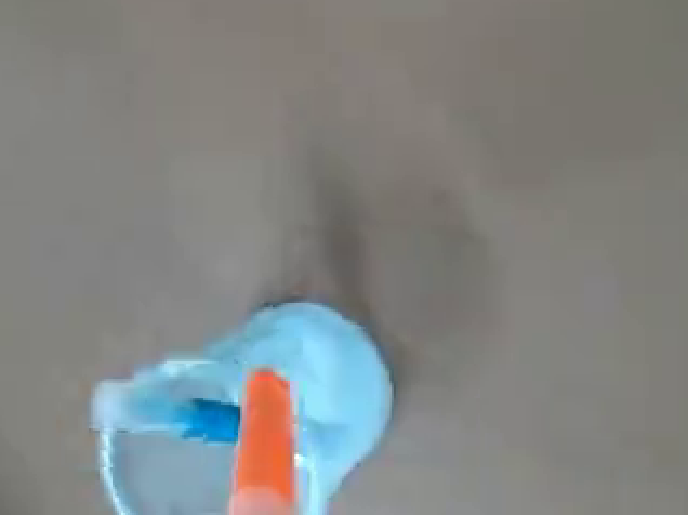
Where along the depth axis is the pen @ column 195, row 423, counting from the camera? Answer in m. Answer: 0.282 m.
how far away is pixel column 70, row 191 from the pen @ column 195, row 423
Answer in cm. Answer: 18.2 cm.
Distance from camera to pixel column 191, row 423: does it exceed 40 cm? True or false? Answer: False.
